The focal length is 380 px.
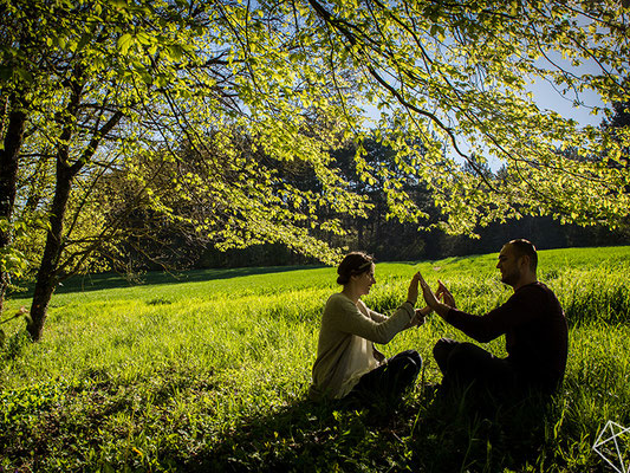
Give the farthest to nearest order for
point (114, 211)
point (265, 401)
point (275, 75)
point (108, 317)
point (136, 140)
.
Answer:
point (108, 317), point (114, 211), point (136, 140), point (275, 75), point (265, 401)

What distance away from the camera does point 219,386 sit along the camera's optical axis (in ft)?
15.4

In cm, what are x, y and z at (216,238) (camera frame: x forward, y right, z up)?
(810, -215, -4)

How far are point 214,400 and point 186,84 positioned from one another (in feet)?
12.1

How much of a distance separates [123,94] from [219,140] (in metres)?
1.99

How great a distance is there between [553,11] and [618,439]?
3.69 m

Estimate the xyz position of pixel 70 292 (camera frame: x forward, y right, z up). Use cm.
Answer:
(2941, -2010, -461)

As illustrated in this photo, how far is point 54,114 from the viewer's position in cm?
586

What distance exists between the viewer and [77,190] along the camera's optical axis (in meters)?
9.99

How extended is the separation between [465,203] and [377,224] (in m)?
54.0

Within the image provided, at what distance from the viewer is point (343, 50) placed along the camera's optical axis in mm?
3768

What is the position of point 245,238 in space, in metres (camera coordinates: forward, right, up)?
(7.80, -1.47, -0.04)

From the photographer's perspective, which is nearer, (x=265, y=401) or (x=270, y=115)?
(x=265, y=401)

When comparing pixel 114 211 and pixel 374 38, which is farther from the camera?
pixel 114 211

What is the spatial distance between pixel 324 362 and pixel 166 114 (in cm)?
409

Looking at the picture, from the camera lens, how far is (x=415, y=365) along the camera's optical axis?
3630mm

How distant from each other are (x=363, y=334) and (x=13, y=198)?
7451 millimetres

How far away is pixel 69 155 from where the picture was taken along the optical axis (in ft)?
26.2

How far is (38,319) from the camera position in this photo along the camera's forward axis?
7.59 metres

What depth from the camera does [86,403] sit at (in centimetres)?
442

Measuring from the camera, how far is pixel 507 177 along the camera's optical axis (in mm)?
5110

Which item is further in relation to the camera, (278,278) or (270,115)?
(278,278)

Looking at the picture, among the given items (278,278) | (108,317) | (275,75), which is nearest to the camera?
(275,75)
